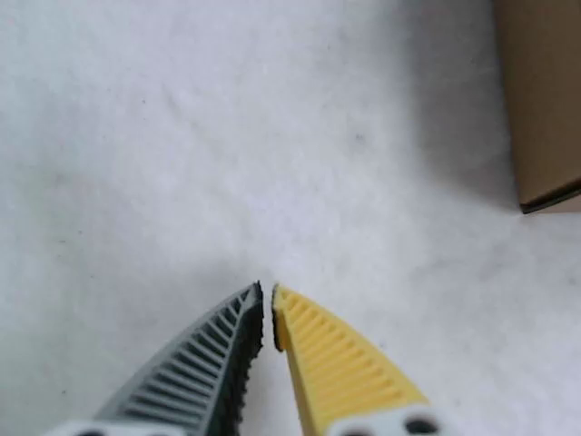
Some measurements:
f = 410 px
Quick one: the spot at pixel (483, 414) nearer the lens than the spot at pixel (98, 105)? Yes.
What's the camera's distance to the spot at pixel (527, 65) (centimetres)? Use a full sentence. The scene depth at the spot at pixel (527, 65) is 16.0 cm.
Let me know whether the spot at pixel (514, 36) is farther from the camera than 10 cm. Yes.
Find the distance between the spot at pixel (112, 152) and the camera. (Unit: centimetres) Use a full sentence. The distance from the camera to the spot at pixel (112, 152) is 19.3 cm.
So how far away from us is the spot at pixel (405, 319) in this picture (centimetres)? Use a full sentence. From the lens, the spot at pixel (405, 319) is about 17.3 cm away.
Tell me the distance from the viewpoint to the spot at pixel (356, 131). (Unit: centimetres) Use a full sentence. The depth of the spot at pixel (356, 131) is 18.4 cm.
